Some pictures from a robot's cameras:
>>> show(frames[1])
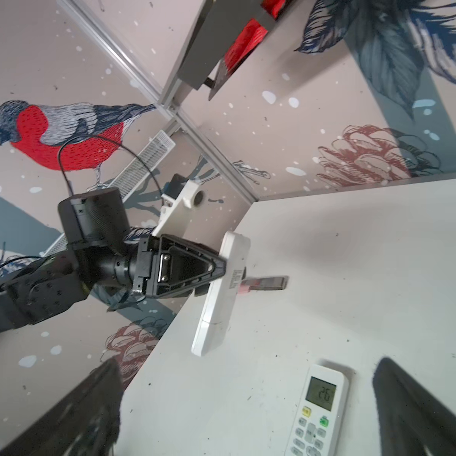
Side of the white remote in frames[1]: right.
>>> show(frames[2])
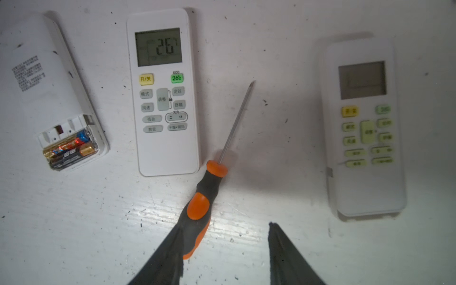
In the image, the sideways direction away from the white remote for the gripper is right.
